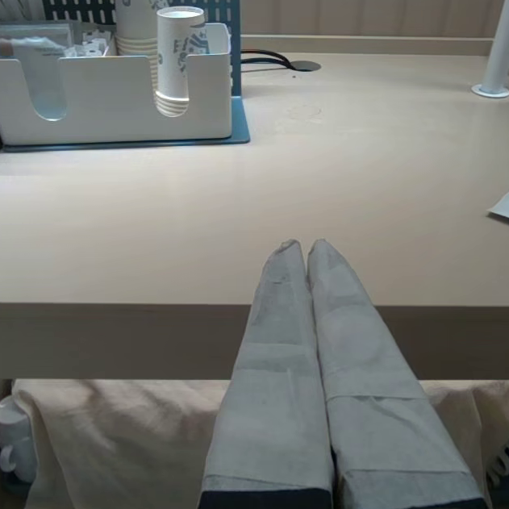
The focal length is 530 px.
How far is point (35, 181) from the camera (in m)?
0.569
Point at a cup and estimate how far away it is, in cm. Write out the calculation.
Pixel: (182, 40)
Opposite edges: (158, 53), (208, 51)
Size in the image = √((208 − 158)² + (53 − 51)²) = 50 px
Physical size ≈ 5.6 cm
Distance = focal length × physical size / size in the image = 530 × 5.6 / 50 = 59.4 cm
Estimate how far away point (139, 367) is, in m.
0.470
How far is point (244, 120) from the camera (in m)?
0.696
